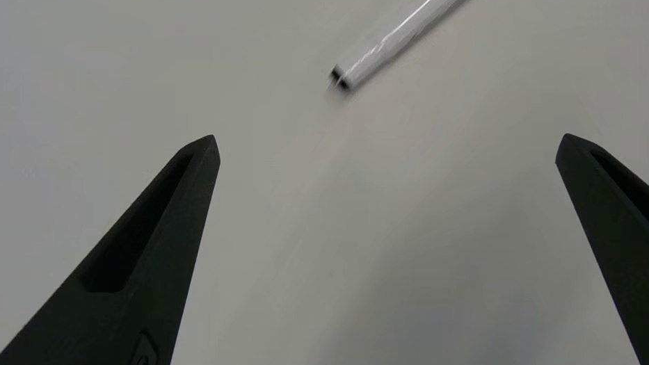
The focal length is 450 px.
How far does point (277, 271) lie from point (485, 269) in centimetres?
11.1

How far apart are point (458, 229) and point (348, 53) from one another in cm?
11.0

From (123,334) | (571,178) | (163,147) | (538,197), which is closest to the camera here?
(123,334)

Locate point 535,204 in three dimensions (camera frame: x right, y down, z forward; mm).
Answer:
(109, 11, 222)

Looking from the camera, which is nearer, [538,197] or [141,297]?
[141,297]

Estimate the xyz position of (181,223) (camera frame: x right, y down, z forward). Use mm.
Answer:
(-29, 8, 95)

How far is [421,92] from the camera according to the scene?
0.233m

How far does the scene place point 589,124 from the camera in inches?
8.56

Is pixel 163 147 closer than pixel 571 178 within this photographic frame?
No

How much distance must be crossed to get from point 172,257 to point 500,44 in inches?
7.90

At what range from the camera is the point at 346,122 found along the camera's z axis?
240 mm

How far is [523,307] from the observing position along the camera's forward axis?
0.224 m

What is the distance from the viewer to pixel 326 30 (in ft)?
0.792

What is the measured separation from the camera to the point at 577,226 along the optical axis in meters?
0.219

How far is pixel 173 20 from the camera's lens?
25.7 centimetres

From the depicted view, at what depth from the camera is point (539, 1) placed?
0.221m

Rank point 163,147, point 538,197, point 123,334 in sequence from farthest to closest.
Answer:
point 163,147 > point 538,197 > point 123,334

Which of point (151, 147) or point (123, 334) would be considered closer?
point (123, 334)

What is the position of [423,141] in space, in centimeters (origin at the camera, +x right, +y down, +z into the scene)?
(5.2, -2.2, 23.3)

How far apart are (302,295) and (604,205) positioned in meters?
0.177

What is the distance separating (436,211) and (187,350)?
156 mm

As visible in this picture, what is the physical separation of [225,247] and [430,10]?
166 mm

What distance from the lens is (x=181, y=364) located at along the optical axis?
256 millimetres
